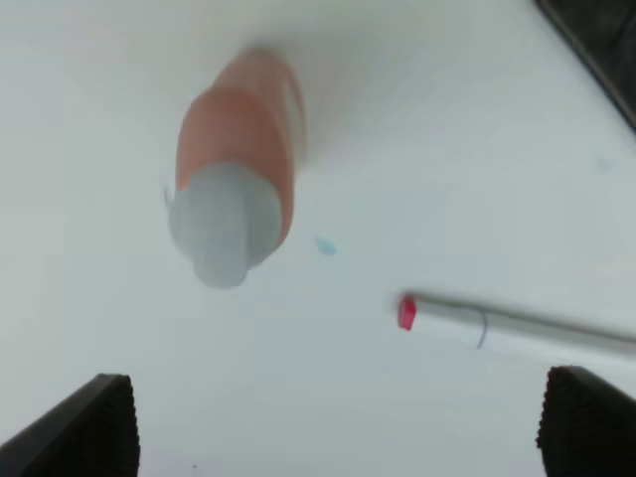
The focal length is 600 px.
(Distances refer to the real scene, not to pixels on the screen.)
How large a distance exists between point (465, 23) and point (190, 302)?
181 millimetres

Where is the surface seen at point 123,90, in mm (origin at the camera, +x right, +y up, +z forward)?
(-83, 62, 261)

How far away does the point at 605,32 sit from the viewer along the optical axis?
0.237 metres

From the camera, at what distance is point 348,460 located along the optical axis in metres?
0.342

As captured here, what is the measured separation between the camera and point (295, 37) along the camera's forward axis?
251 mm

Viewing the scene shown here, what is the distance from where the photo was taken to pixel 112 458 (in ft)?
0.337

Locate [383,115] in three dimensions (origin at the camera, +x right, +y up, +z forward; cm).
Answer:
(2.8, 5.2, 26.2)

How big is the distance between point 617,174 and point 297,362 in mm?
176

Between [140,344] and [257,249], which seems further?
[140,344]

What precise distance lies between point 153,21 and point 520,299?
20.9cm

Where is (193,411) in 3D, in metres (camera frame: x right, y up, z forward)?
(-0.068, -0.096, 0.331)

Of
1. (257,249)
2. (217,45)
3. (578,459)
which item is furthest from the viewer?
(217,45)

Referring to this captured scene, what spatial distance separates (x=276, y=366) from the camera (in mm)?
317

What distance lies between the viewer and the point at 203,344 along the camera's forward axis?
0.313 meters

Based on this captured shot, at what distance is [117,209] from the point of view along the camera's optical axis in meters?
0.283

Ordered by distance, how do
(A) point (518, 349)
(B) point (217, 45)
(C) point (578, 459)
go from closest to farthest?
1. (C) point (578, 459)
2. (B) point (217, 45)
3. (A) point (518, 349)

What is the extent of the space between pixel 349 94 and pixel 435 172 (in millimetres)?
52

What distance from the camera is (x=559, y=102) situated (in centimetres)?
25.8

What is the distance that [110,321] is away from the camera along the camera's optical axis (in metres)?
0.309

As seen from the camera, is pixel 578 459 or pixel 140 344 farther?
pixel 140 344

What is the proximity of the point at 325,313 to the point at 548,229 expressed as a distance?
113 mm

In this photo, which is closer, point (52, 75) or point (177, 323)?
point (52, 75)
